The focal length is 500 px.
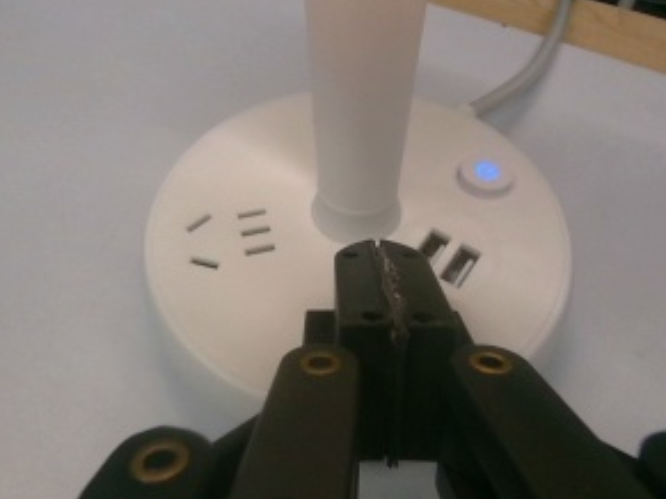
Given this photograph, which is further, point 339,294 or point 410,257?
point 410,257

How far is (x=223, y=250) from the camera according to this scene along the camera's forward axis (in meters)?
0.13

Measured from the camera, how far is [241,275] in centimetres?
12.4

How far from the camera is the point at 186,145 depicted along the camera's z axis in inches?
7.75

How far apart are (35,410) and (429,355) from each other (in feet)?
0.37

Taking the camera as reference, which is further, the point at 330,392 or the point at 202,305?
the point at 202,305

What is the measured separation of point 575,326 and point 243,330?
10.0 cm

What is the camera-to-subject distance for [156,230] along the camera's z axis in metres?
0.13

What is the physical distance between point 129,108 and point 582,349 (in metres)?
0.20

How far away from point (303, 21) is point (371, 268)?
0.663 ft

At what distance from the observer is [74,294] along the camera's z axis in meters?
0.15

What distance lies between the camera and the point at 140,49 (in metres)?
0.24

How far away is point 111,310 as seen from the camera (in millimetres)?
151

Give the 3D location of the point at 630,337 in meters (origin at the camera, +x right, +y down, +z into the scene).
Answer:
(0.088, 0.026, 0.148)

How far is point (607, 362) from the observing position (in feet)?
0.47

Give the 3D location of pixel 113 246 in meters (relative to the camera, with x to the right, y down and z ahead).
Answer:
(-0.074, -0.001, 0.166)

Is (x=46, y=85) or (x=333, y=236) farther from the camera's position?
(x=46, y=85)

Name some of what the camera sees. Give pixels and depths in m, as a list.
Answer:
- lit button (484, 172): 0.143 m
